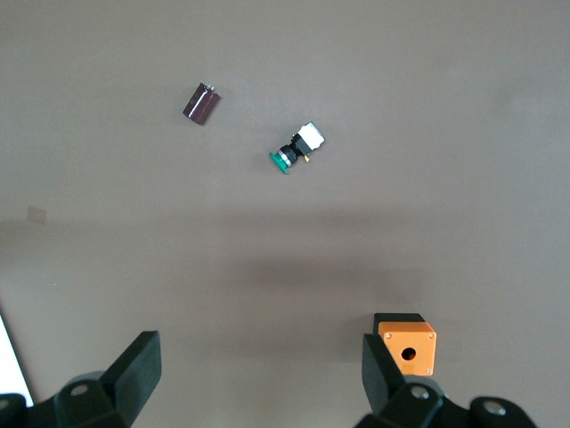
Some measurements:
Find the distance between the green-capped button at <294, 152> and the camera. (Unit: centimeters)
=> 49.9 cm
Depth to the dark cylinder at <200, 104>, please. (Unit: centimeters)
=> 48.6 cm
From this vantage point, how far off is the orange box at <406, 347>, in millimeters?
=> 509 mm
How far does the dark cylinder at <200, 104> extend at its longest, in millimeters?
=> 54 mm
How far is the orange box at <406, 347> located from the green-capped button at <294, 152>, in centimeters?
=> 33.2 cm
